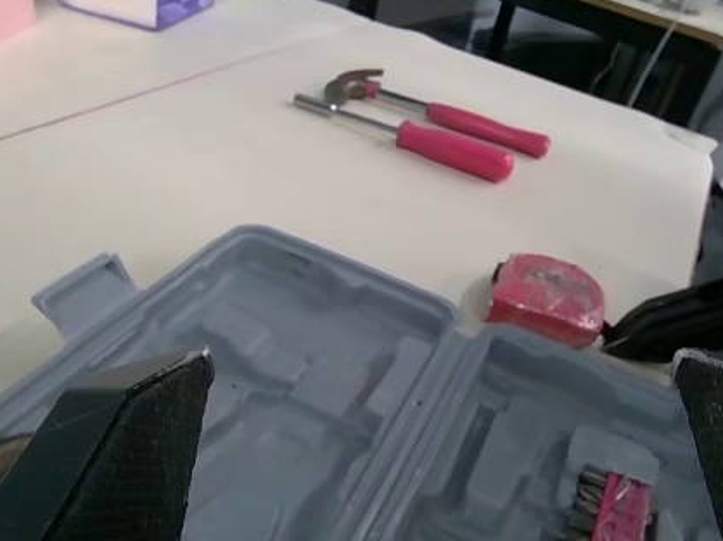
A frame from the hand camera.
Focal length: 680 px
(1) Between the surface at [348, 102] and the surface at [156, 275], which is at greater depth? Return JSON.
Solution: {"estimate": "surface at [348, 102]"}
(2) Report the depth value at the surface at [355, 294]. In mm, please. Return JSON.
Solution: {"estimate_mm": 322}
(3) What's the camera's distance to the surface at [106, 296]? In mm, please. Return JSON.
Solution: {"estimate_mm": 266}
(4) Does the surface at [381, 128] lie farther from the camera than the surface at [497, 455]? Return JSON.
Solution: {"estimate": true}
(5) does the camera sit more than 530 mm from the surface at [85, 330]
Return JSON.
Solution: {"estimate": false}
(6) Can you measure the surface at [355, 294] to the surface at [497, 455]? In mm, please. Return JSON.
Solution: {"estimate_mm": 106}
